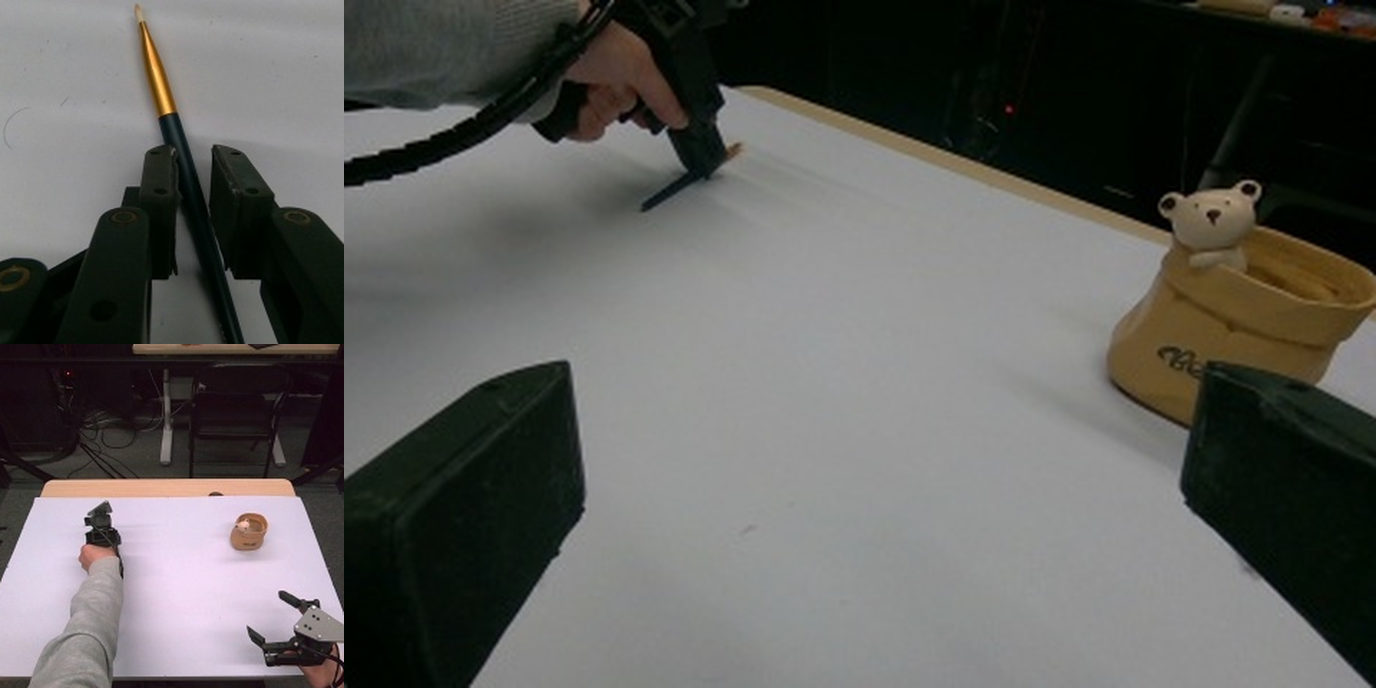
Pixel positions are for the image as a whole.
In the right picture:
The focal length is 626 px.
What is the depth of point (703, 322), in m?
0.32
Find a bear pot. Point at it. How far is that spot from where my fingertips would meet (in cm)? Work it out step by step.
Where the fingertips would meet: at (876, 379), depth ≈ 11.2 cm
Bear pot: at (1248, 325), depth ≈ 24.8 cm
Forward = object depth - fingertip depth = 24.8 - 11.2 = 13.6 cm
Right of the fingertips ≈ 16.0 cm
Down from the fingertips ≈ -1.4 cm
Total distance = √(forward² + right² + down²) = √(13.6² + 16.0² + (-1.4)²) = 21.0 cm
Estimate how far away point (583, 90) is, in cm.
35.2
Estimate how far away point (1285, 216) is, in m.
1.17
